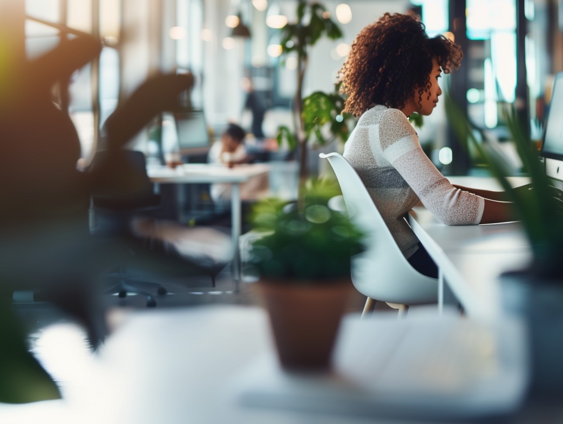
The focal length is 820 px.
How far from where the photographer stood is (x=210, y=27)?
14160mm

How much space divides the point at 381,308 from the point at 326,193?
2.41 meters

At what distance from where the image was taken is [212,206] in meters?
8.77

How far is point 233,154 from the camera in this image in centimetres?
660

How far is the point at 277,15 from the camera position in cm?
1310

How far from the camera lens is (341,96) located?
225 inches

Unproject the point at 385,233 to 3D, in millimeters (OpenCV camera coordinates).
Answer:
(303, 59, 2372)

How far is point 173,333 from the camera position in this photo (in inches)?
32.0

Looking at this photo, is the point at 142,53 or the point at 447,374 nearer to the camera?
the point at 142,53

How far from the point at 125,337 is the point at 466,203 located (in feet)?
5.38

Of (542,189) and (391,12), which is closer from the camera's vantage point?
(542,189)

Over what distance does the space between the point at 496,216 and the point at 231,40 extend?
12.3 m

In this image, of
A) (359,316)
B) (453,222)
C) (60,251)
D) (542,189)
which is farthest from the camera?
(453,222)

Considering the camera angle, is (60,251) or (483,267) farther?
(483,267)

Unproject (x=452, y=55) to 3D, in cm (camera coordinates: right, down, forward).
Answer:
(63, -58, 296)

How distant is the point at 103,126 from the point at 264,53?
1437 cm

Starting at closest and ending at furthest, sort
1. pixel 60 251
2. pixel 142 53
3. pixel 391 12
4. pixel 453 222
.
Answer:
pixel 60 251
pixel 142 53
pixel 453 222
pixel 391 12

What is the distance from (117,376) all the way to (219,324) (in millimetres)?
146

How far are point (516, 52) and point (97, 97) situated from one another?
6.82 metres

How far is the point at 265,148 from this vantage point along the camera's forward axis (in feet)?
31.8

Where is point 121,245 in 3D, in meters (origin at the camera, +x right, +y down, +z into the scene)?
(-0.06, 0.01, 0.36)

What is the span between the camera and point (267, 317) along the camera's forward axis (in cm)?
69

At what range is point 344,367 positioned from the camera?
0.69 m
